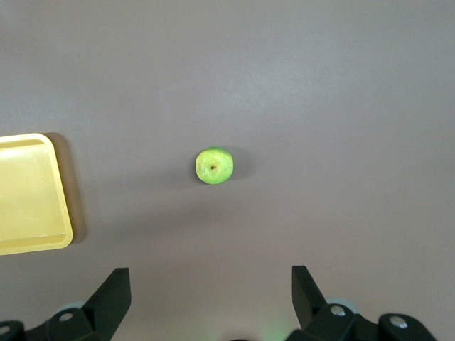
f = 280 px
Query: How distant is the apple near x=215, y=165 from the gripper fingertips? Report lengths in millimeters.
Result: 394 millimetres
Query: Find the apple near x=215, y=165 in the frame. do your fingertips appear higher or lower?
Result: lower
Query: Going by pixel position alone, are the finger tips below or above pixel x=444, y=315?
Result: above
